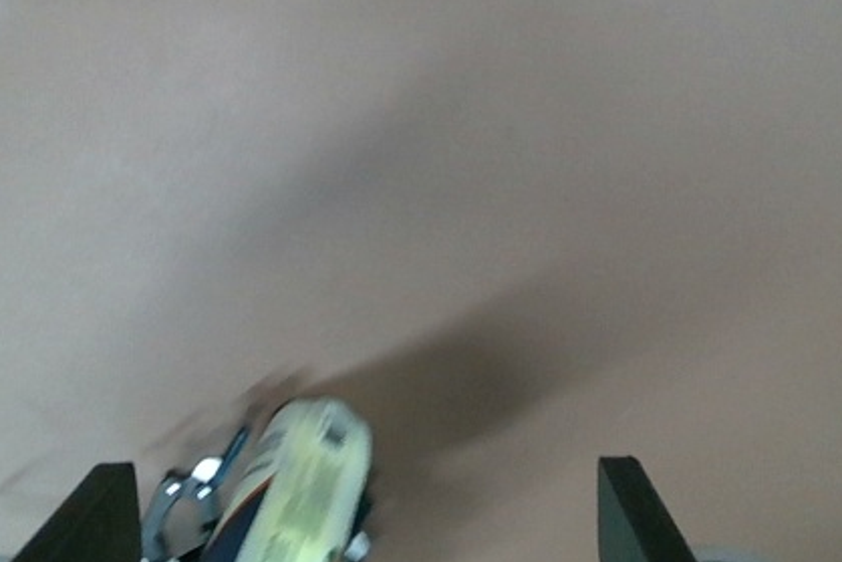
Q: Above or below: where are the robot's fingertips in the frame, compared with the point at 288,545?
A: above
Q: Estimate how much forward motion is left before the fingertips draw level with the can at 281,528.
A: 225 millimeters
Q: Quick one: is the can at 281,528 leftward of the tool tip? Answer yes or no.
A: yes
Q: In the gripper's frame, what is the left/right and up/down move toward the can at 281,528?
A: left 60 millimeters / down 144 millimeters
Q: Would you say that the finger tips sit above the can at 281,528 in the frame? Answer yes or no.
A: yes
